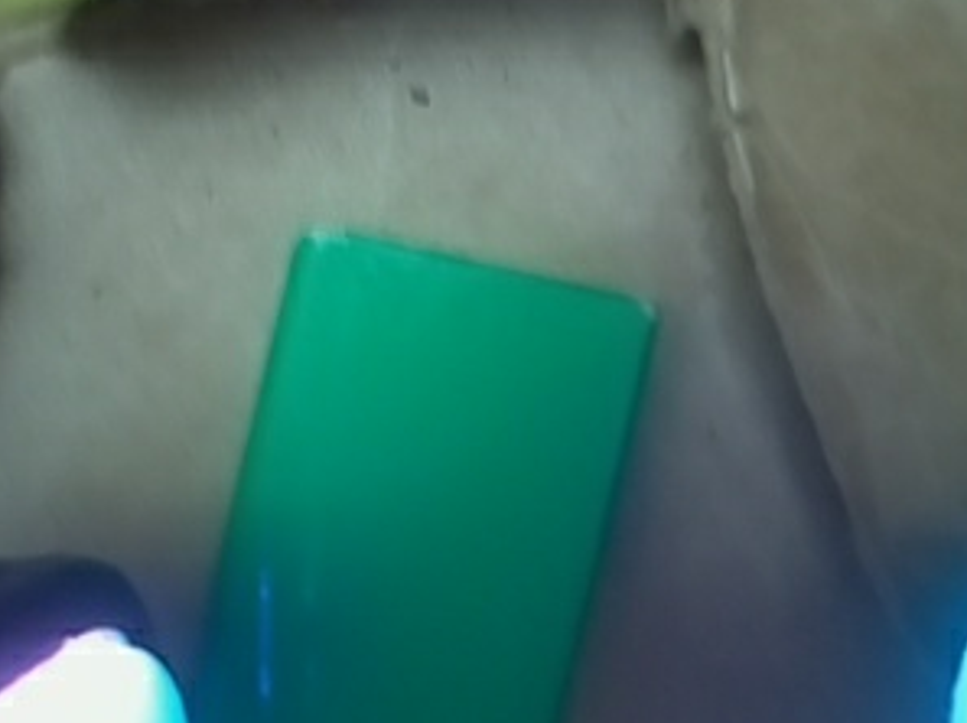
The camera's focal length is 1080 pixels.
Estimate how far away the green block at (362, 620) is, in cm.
8.4
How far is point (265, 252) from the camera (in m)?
0.095
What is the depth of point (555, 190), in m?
0.095
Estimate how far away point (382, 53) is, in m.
0.095
